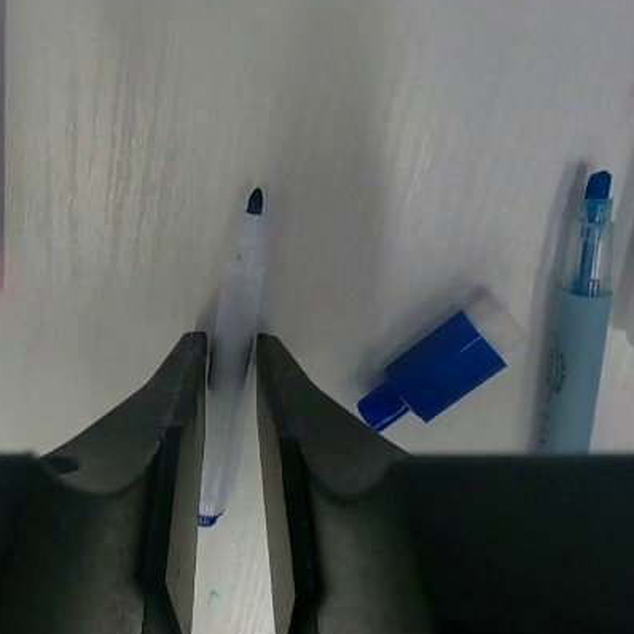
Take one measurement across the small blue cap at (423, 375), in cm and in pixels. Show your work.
Actual size: about 1.5 cm
Opposite edges: (405, 352), (447, 406)
Size in the image = sqrt((447 - 405)^2 + (406 - 352)^2) = 68 px
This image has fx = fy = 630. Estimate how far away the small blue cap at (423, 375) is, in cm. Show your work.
Depth = focal length * actual size / size in the image = 630 * 1.5 / 68 = 13.9 cm
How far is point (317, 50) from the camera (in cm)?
12.8
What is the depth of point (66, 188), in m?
0.14
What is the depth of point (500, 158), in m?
0.13
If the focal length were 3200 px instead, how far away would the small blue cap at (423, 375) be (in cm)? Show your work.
Depth = focal length * actual size / size in the image = 3200 * 1.5 / 68 = 70.6 cm
